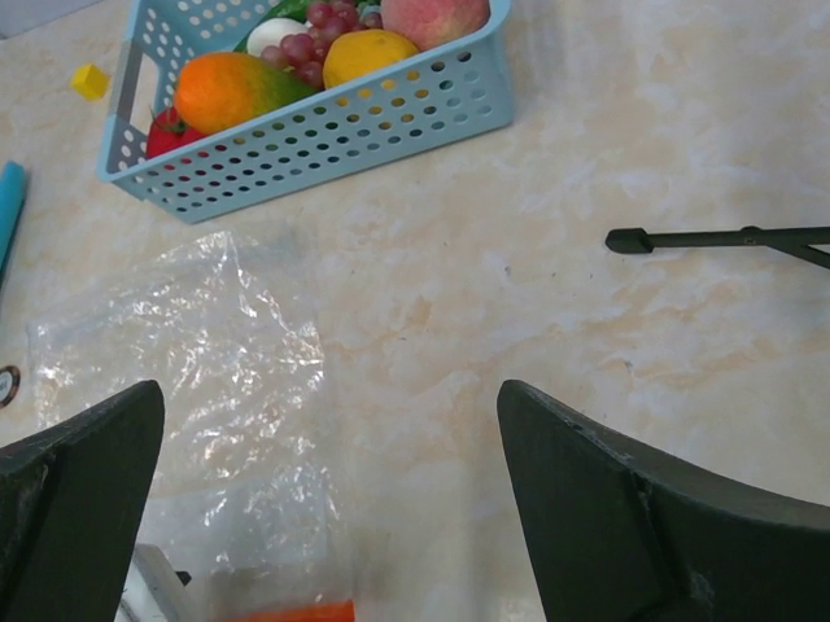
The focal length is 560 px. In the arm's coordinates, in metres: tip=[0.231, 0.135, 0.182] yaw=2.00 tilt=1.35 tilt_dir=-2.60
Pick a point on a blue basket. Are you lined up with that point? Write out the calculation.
Blue basket: pixel (435, 100)
Going straight down, the gripper lands at: (484, 488)
Error right in the picture: about 0.007 m (as if seen from straight overhead; perspective puts the point's pixel left of the landing spot)
Error up in the picture: about 0.215 m
Picture right, in the arm's axes = (cos(yaw), sin(yaw)) = (cos(2.00), sin(2.00)) = (-0.416, 0.909)
Picture up, in the arm's axes = (-sin(yaw), cos(yaw)) = (-0.909, -0.416)
Move = error right * picture right + error up * picture up = 0.007 * (-0.416, 0.909) + 0.215 * (-0.909, -0.416) = (-0.198, -0.083) m
Target = tip + move = (0.231, 0.135) + (-0.198, -0.083) = (0.033, 0.052) m
Length of the move = sqrt((-0.198)^2 + (-0.083)^2) = 0.215 m
Lined up (within 0.02 m)? 0.215 >= 0.02, so no
